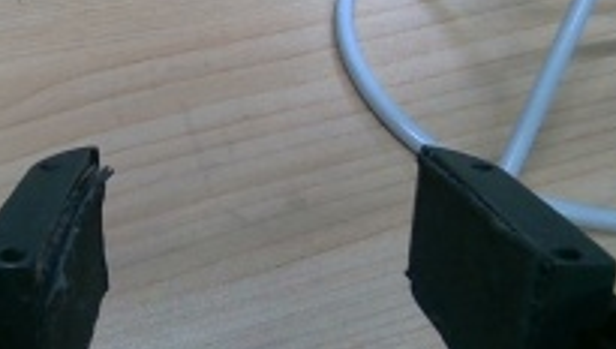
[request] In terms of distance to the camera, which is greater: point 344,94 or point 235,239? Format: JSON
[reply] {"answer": "point 344,94"}
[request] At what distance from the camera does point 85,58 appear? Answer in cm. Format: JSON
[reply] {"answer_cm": 19.0}
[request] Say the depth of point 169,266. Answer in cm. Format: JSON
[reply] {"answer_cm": 15.7}
